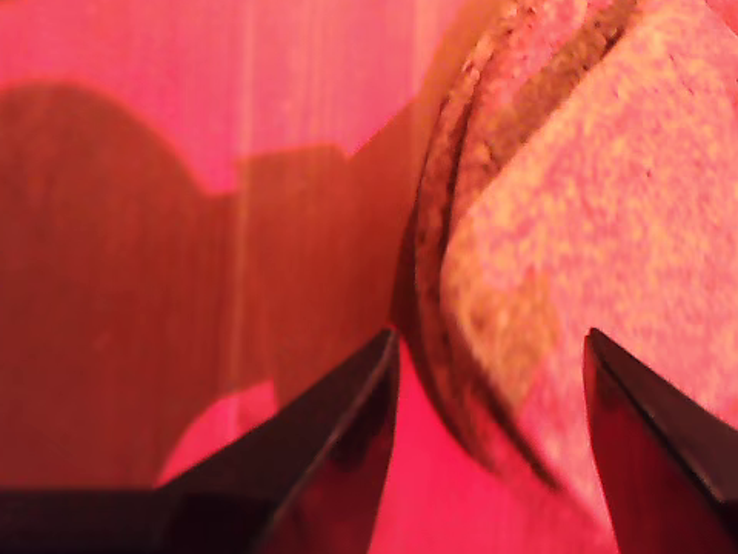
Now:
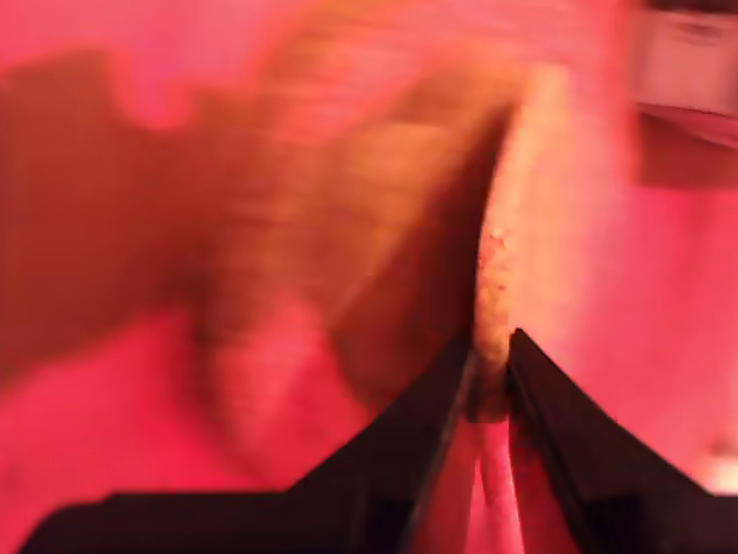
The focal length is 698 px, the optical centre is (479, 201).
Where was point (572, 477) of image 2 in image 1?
on the gripper
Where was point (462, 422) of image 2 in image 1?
on the gripper
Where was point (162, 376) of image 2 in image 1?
hidden
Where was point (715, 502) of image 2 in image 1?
on the gripper
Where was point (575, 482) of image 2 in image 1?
on the gripper
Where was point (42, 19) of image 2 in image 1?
out of view
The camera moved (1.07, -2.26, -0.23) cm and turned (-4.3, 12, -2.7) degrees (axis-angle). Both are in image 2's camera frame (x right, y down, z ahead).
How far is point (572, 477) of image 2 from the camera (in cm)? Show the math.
In image 1: it moves with the camera, so can't triangulate
Depth by eye ≈ 8.2 cm
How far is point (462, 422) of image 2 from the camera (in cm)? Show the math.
In image 1: it moves with the camera, so can't triangulate
Depth by eye ≈ 10.4 cm
